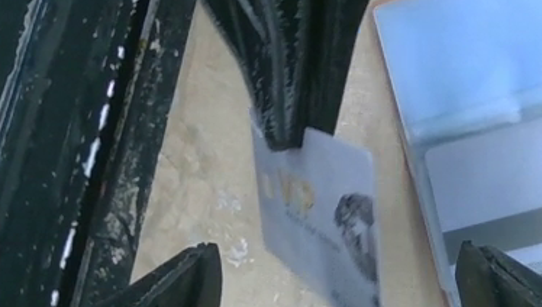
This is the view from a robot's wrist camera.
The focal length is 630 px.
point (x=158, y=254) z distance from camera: 0.305 m
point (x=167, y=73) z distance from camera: 0.330 m
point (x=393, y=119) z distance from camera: 0.272 m
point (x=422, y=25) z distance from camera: 0.264 m
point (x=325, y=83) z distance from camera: 0.172 m
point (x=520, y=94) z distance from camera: 0.238 m
